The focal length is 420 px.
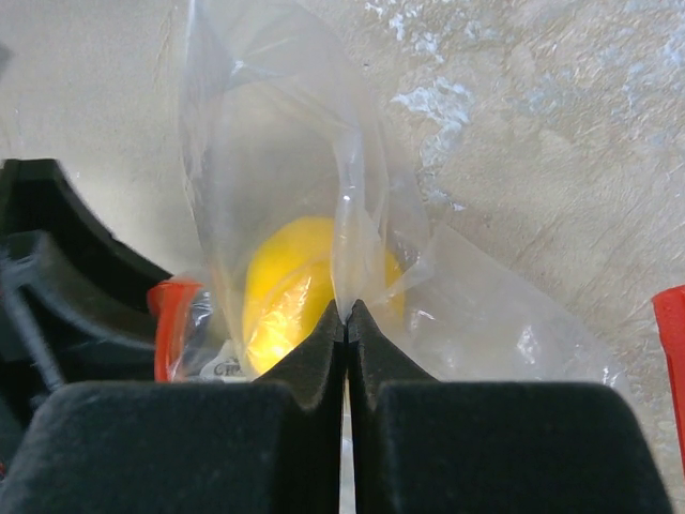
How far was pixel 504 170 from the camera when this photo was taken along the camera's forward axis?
16.9cm

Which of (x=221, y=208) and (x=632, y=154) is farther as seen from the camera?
(x=221, y=208)

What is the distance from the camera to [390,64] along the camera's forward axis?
0.174 metres

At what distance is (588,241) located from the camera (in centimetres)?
16.5

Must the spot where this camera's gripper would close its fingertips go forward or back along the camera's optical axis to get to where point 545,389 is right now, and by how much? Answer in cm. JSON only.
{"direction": "back", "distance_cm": 11.6}

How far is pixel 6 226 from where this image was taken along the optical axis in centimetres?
13.2

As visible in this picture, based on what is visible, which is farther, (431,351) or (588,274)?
(431,351)

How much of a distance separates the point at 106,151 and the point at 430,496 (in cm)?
29.3

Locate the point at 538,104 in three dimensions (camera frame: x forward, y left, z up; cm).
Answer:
(15.6, -7.1, 5.9)

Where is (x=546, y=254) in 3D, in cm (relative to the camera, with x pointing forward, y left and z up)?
(17.3, -8.1, 0.3)

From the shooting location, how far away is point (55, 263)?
12.8 cm

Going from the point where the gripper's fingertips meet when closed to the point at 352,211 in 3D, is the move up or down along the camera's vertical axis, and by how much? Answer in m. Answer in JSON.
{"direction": "up", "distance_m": 0.039}

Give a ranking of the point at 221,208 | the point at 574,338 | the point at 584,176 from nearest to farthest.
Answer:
the point at 584,176 < the point at 574,338 < the point at 221,208

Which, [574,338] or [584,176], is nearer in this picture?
[584,176]

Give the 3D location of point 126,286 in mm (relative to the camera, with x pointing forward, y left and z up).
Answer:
(182, 97, -10)

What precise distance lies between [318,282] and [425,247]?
0.192 ft

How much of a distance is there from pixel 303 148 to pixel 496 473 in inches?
7.41

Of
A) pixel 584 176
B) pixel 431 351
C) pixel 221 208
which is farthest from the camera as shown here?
pixel 221 208

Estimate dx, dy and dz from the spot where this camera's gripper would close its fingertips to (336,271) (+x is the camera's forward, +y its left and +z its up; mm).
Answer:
(11, 4, 12)

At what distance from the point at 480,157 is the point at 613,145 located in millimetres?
47

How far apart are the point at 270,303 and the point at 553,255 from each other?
116 millimetres

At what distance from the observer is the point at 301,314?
15.2 centimetres

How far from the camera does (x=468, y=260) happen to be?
7.32 inches

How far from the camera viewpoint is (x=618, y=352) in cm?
17.4

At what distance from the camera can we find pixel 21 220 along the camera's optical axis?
0.147m

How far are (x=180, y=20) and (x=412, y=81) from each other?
12.5 cm

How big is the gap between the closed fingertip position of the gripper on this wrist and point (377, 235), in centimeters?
5.1
